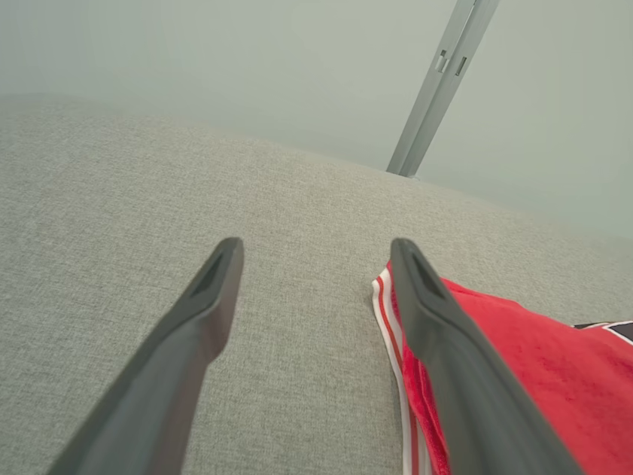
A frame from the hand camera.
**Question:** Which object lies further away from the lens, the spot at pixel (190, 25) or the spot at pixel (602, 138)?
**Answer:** The spot at pixel (602, 138)

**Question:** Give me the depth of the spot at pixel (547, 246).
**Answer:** 407 mm

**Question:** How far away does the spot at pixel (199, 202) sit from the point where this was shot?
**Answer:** 287 mm

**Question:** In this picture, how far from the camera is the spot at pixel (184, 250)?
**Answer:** 242 mm

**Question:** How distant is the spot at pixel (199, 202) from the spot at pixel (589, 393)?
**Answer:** 278 mm

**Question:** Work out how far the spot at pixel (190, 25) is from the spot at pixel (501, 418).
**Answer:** 709 mm

